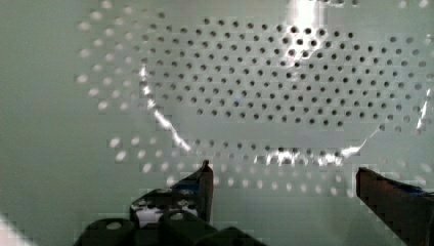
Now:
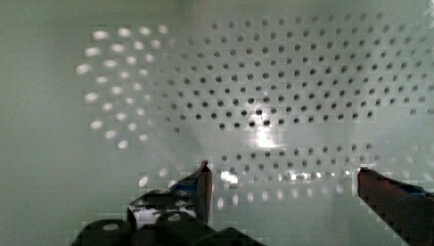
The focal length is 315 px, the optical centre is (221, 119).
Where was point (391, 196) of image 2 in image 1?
on the gripper
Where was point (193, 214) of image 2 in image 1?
on the gripper
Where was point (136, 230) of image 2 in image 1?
on the gripper
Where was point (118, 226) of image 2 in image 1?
on the gripper
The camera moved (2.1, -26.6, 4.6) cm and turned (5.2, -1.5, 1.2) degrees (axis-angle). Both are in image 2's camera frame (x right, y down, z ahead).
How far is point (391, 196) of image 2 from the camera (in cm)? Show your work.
Match in image 1: it moves with the camera, so can't triangulate
Depth ≈ 14.1 cm
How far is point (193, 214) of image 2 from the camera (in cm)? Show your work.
Match in image 1: it moves with the camera, so can't triangulate
Depth ≈ 10.9 cm
